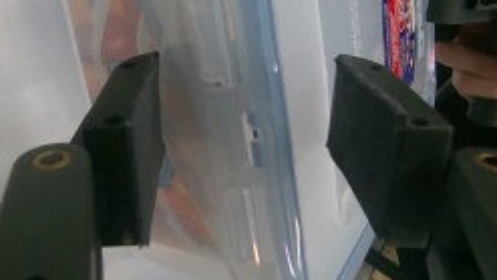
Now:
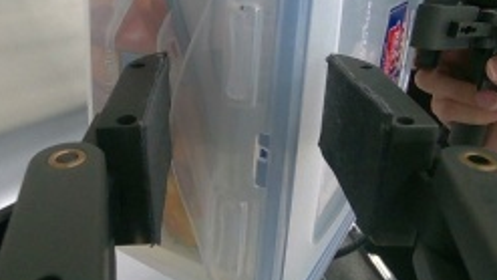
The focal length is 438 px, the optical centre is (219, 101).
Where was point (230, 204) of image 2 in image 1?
moved
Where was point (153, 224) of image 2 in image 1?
on the gripper
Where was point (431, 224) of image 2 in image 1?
on the gripper
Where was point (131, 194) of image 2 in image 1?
on the gripper
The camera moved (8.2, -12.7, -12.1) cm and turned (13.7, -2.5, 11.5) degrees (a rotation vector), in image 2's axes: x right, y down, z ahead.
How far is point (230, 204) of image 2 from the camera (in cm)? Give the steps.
Match in image 1: it moved, so can't triangulate
Depth: about 13.2 cm
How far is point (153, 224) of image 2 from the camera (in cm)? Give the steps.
Match in image 1: it moves with the camera, so can't triangulate
Depth: about 8.9 cm
